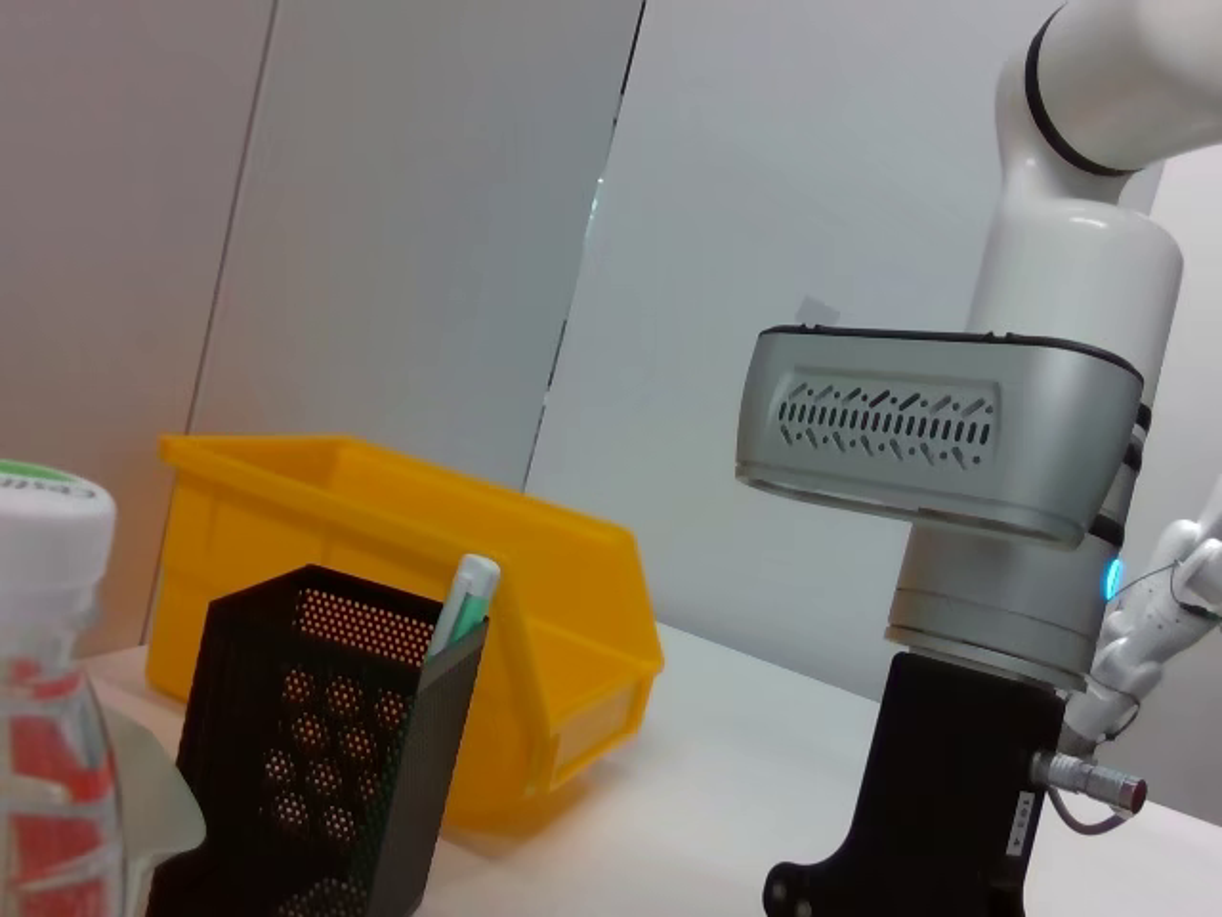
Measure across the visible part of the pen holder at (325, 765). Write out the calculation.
True span ≈ 9.4 cm
Edges: (181, 731), (449, 785)
Span in pixels = √((449 - 181)² + (785 - 731)²) = 273 px
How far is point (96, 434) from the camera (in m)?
0.541
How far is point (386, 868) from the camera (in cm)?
36.4
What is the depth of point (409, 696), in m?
0.347
